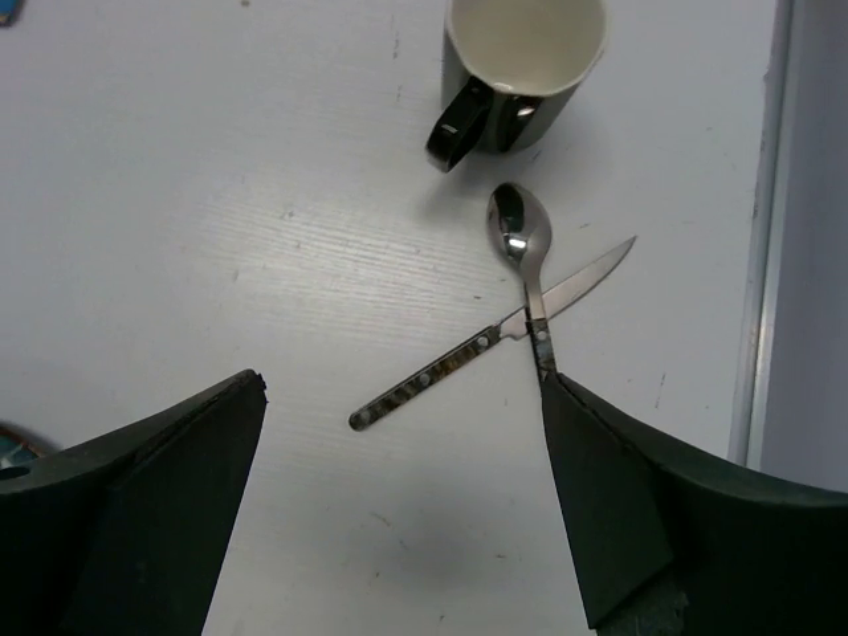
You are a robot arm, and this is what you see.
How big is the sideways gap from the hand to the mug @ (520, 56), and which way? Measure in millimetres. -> From here, 53 millimetres right.
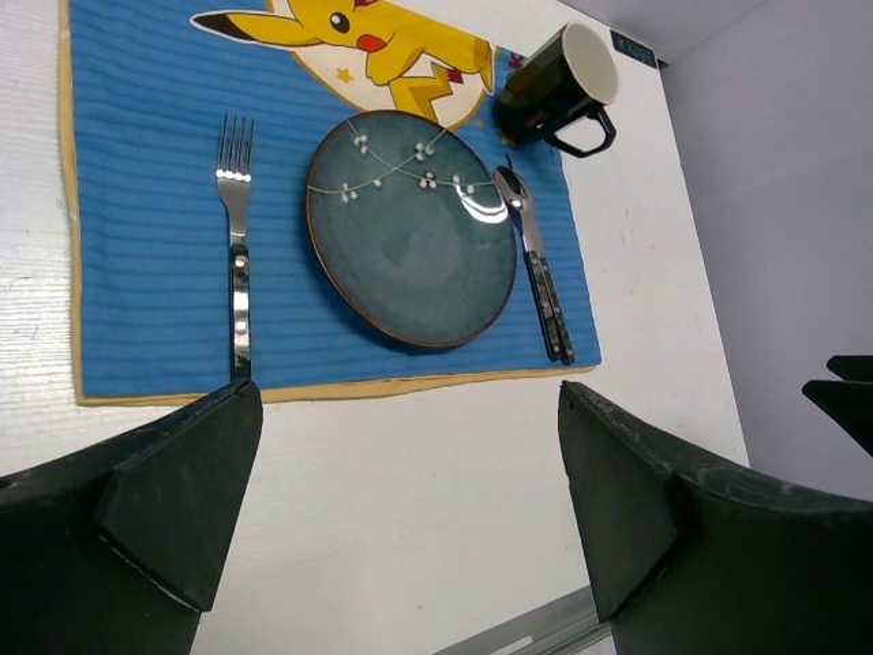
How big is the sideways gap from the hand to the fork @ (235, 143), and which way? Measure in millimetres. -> From here, 142 millimetres left.
